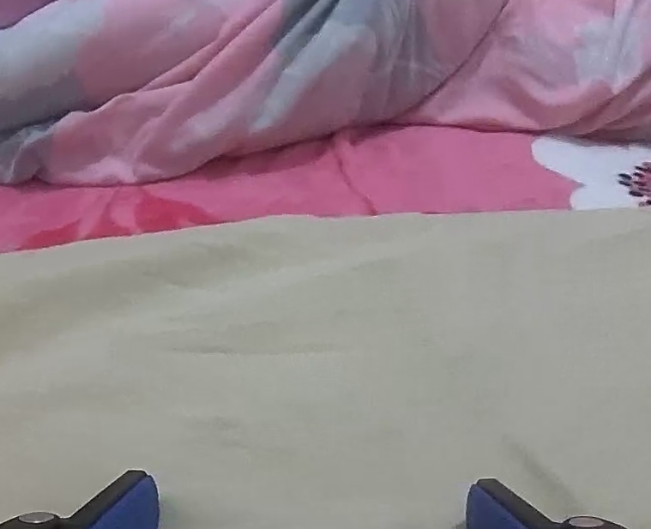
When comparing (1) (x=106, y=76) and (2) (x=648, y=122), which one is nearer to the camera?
(1) (x=106, y=76)

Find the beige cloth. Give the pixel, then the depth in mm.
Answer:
[276, 358], 220 mm

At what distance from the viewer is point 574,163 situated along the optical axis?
44.0cm

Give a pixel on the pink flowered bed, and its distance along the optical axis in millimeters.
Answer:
(396, 187), 390 millimeters

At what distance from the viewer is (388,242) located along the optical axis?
295 millimetres

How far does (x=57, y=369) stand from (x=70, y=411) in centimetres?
2.6

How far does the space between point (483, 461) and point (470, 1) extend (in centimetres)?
38.5

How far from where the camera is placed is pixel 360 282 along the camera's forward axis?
0.264 meters

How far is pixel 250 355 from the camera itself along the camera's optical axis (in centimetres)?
22.1

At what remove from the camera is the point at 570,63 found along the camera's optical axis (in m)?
0.467

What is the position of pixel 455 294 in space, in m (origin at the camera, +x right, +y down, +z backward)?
(0.053, 0.012, -0.260)

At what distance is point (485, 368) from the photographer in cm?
21.9

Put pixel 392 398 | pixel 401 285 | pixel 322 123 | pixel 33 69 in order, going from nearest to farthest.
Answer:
pixel 392 398, pixel 401 285, pixel 33 69, pixel 322 123

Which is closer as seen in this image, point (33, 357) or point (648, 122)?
point (33, 357)

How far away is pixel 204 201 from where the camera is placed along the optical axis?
0.361 metres

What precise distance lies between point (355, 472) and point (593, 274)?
166mm

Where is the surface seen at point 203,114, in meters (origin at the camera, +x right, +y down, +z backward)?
(-0.073, -0.092, -0.381)

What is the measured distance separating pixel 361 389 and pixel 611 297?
13.1 cm

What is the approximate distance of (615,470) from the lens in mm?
174
